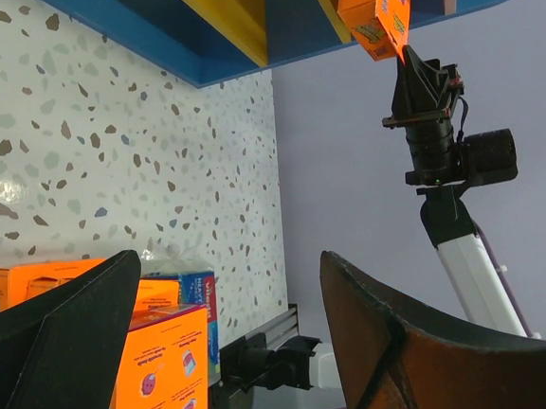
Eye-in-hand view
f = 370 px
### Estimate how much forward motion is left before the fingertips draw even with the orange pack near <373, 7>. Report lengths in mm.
The forward distance from the fingertips along the gripper's pointing direction to the orange pack near <373, 7> is 294 millimetres.

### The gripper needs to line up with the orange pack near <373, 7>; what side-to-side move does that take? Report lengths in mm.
To be in line with the orange pack near <373, 7>, the fingertips should slide 133 millimetres to the right.

